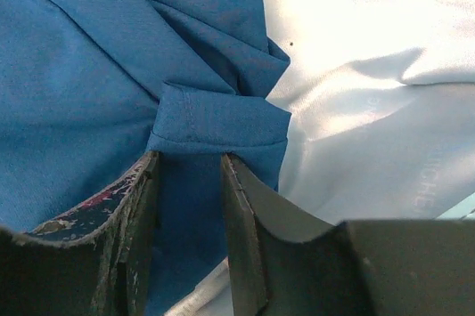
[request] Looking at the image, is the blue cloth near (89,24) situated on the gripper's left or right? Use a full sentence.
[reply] In the photo, the blue cloth is found to the left of the gripper.
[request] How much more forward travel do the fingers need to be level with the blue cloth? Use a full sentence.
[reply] The forward offset of the blue cloth from the gripper's fingertips along the gripper's axis is 1.4 in.
